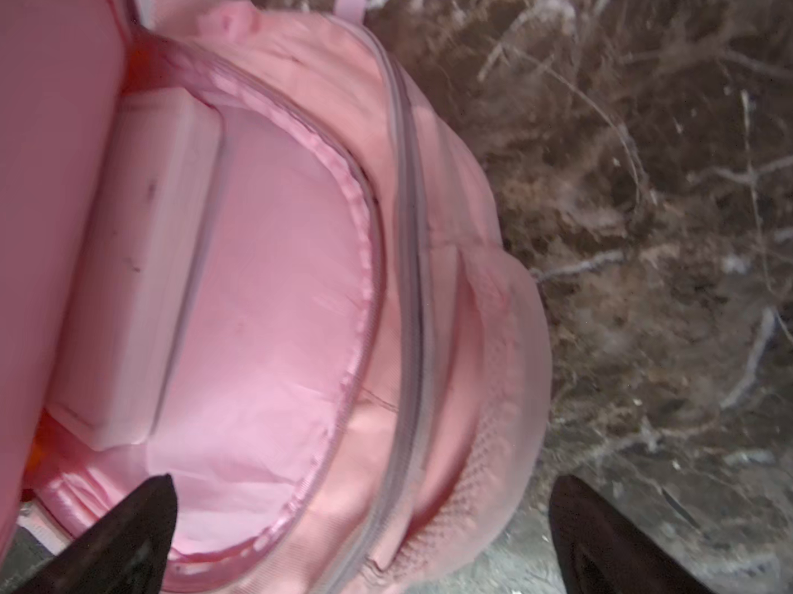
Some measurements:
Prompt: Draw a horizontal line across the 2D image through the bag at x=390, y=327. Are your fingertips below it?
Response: yes

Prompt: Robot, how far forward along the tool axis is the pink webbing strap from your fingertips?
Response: roughly 26.6 centimeters

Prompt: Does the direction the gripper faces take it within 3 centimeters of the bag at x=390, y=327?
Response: yes

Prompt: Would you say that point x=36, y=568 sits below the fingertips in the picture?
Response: yes

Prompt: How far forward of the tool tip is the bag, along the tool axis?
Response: roughly 7.7 centimeters

